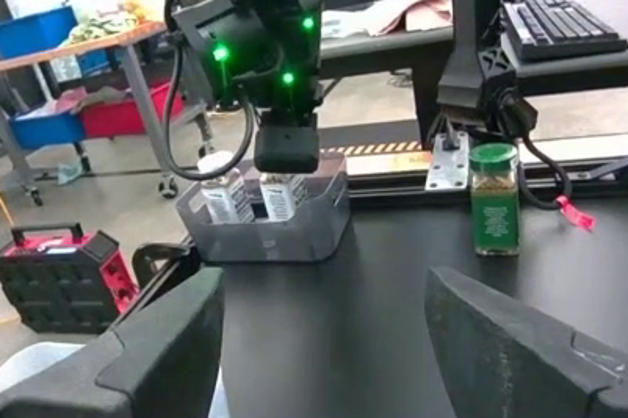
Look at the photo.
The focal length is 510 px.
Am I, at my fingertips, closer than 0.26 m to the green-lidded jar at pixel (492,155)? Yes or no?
no
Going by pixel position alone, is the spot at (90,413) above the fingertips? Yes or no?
no
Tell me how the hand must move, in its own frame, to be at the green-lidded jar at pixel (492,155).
right 0.191 m, then down 0.071 m, then forward 0.372 m
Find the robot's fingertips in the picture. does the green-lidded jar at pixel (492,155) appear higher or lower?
higher
